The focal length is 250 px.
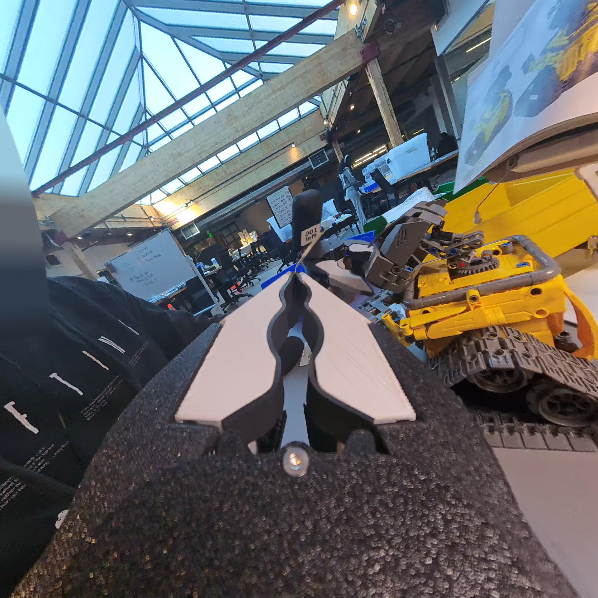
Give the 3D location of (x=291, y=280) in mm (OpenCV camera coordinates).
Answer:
(-4, -9, 124)

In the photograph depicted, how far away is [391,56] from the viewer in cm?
463.4

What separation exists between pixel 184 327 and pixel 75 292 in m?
0.16

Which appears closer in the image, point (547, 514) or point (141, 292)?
point (547, 514)

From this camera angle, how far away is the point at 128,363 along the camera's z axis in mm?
321

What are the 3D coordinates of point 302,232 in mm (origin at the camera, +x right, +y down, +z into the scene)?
(5, -101, 383)

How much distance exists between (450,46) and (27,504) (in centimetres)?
655.9

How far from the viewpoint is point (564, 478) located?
0.15 metres

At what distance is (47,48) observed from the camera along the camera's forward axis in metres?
3.65

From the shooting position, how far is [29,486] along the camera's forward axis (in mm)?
183

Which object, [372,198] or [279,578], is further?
[372,198]

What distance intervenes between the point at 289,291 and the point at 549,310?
0.584 ft

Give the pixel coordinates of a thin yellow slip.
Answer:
[310,247]

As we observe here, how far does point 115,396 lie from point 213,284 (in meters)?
4.66

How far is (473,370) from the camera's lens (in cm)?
16.4

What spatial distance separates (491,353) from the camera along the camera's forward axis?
162 mm

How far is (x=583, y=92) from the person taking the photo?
0.541 feet

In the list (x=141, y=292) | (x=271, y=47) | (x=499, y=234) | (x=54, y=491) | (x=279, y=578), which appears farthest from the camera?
(x=271, y=47)
